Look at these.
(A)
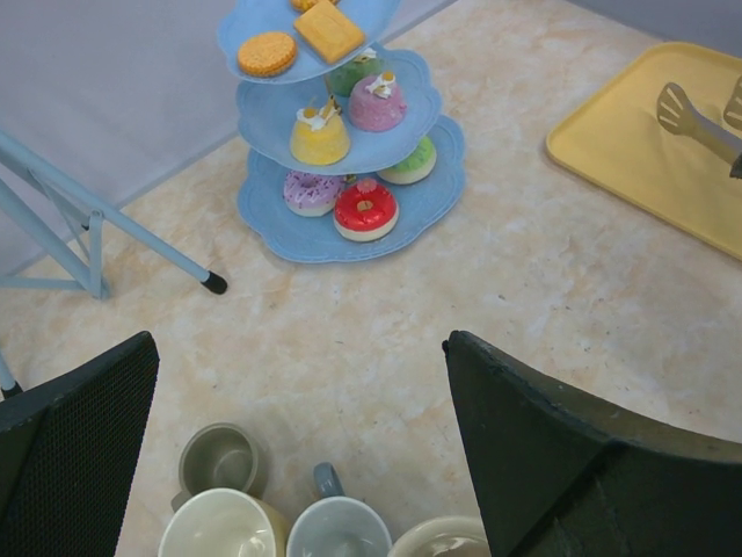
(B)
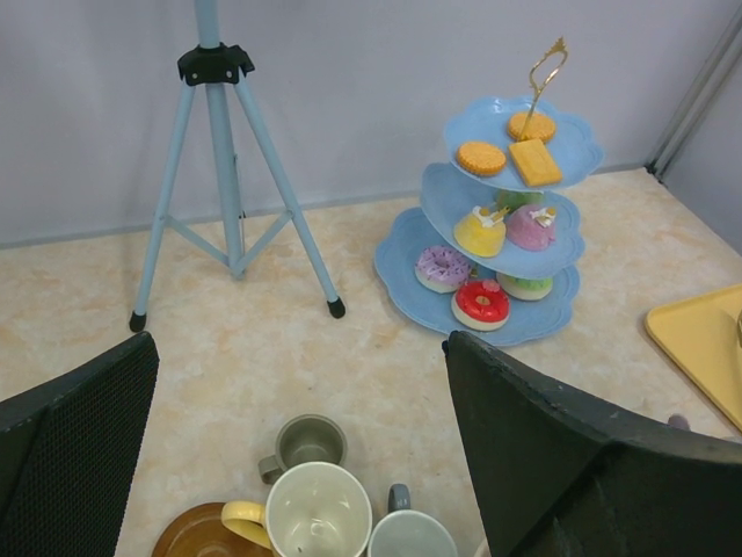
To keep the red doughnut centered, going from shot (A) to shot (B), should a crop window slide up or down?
down
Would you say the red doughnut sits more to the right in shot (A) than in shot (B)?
no
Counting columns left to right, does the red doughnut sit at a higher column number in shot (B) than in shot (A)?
yes
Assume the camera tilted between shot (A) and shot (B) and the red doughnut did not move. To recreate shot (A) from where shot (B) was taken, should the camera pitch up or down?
down
